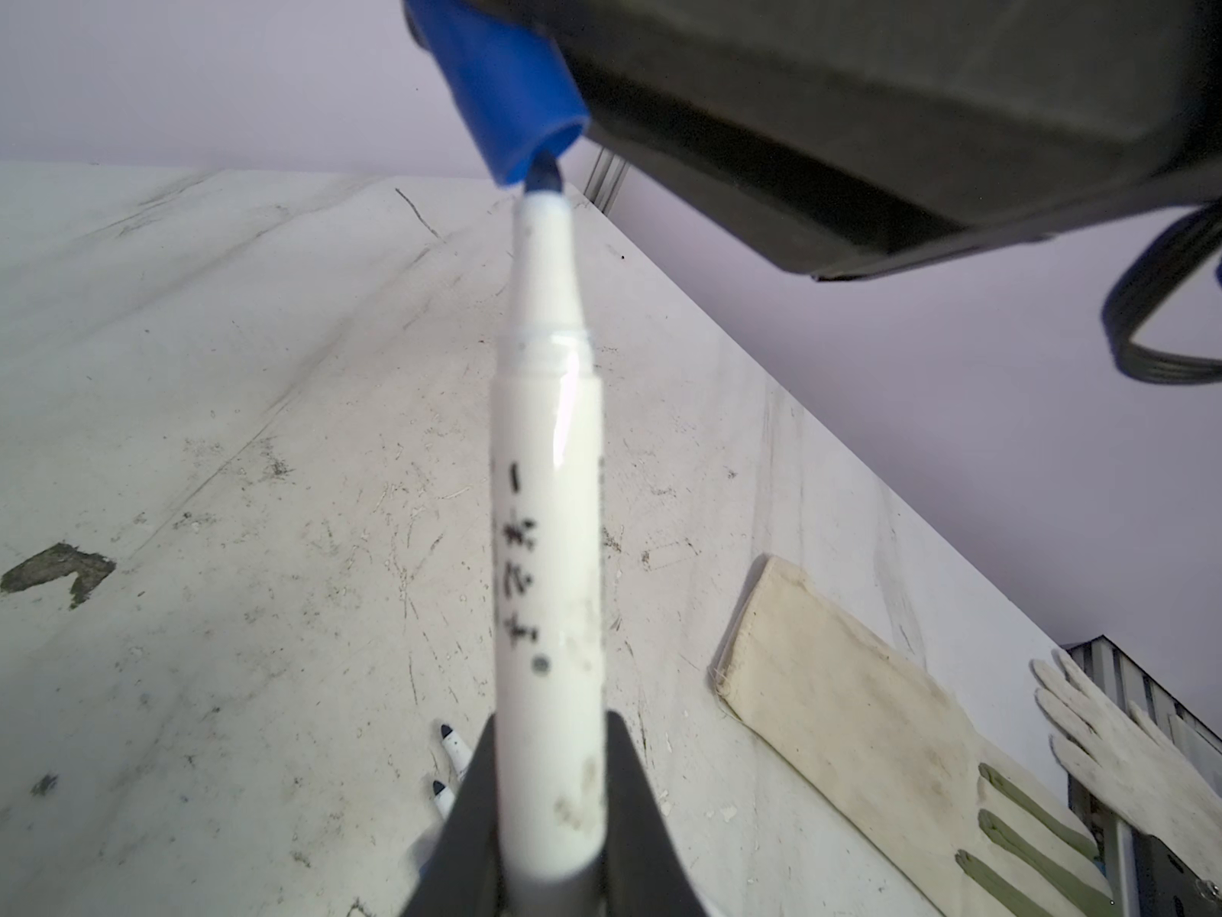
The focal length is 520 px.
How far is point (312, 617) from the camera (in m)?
0.23
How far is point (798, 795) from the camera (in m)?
0.27
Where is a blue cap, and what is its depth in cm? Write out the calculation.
Location: (509, 96)
Edges: (452, 97), (550, 43)
Apparent size = sqrt((550 - 452)**2 + (97 - 43)**2) = 112 px
Real size ~ 1.3 cm
Distance from the camera = focal length * real size / apparent size = 520 * 1.3 / 112 = 6.0 cm
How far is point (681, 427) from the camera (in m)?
0.44
